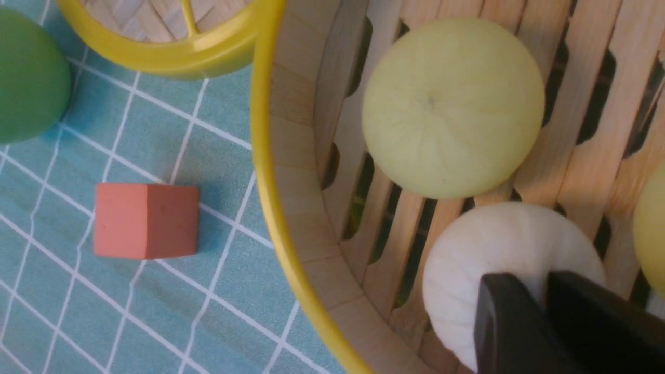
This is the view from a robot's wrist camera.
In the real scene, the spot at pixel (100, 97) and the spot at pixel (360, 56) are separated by 19.9 cm, point to point.
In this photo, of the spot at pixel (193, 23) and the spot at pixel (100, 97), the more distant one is the spot at pixel (100, 97).
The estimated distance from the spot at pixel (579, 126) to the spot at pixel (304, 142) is 9.4 cm.
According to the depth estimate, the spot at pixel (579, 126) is 15.3 cm from the camera.
